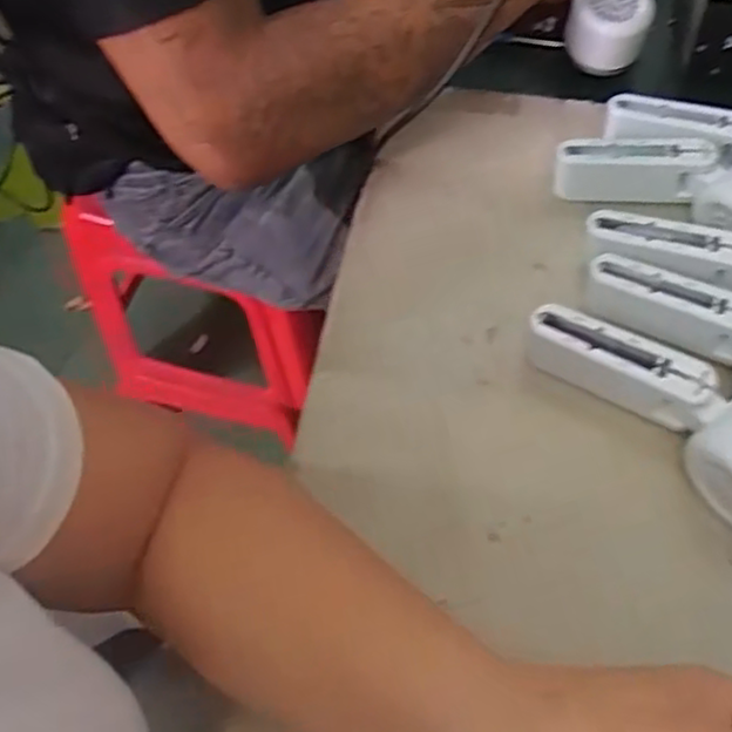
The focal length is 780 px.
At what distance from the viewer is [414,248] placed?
0.504m

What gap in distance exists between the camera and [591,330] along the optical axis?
0.424m

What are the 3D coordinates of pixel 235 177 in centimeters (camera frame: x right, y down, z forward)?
(-7.9, -11.8, 47.6)

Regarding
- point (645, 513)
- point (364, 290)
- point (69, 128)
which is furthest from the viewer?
point (69, 128)

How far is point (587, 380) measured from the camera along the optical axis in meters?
0.444

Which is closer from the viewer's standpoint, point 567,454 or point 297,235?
point 567,454

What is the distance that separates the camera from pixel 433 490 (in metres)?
0.433

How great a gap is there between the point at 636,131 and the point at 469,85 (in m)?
0.144

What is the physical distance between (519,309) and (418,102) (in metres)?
0.150

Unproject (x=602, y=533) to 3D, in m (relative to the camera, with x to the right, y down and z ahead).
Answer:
(0.125, 0.084, 0.414)

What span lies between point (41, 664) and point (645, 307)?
0.333m

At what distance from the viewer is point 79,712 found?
0.283 metres

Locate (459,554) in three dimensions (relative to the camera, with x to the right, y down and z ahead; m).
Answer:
(0.051, 0.094, 0.424)

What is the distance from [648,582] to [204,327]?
98.7 cm

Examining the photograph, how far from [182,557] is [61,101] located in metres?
0.486

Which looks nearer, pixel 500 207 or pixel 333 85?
pixel 333 85

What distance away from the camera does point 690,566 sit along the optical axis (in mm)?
410

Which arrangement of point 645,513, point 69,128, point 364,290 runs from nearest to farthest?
point 645,513 < point 364,290 < point 69,128

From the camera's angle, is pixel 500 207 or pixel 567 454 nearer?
pixel 567 454

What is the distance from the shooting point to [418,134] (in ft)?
1.794

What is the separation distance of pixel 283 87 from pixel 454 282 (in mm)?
159

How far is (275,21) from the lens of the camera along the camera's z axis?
0.425m

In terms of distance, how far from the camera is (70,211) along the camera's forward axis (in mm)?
867
